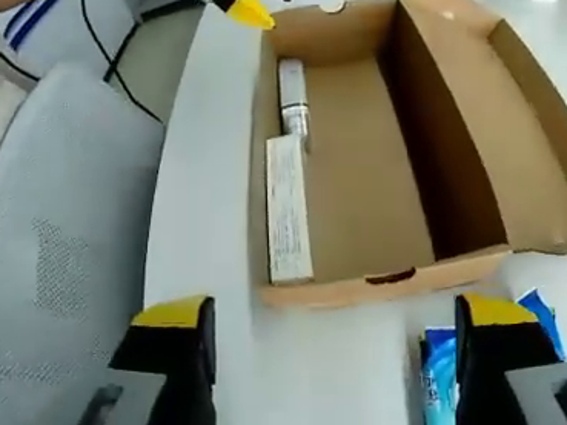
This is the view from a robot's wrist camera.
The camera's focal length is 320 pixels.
1. Which sits closer to the camera, the long white carton seen at column 288, row 207 or the silver tube seen at column 292, row 92, in this frame?
the long white carton
2. please estimate depth for the blue packet seen at column 444, row 422
Measure in centimeters. No need to be exact. Spell it out.
seventeen centimetres
3. In this picture, how far from the camera is the surface at column 426, row 56 in centimeters? No need to be exact. Spell it out.
twenty-four centimetres
4. Seen from the camera, which is farther off, the surface at column 243, row 49 or the surface at column 553, row 112?
the surface at column 243, row 49
5. Please determine how far apart the blue packet seen at column 444, row 422 and the long white carton seen at column 288, row 207 are. Measure in centimeters. No need to be exact. Spell it out.
nineteen centimetres
6. Quick one: the surface at column 228, row 60 nearer the lens than the surface at column 475, row 224? Yes or no?
no
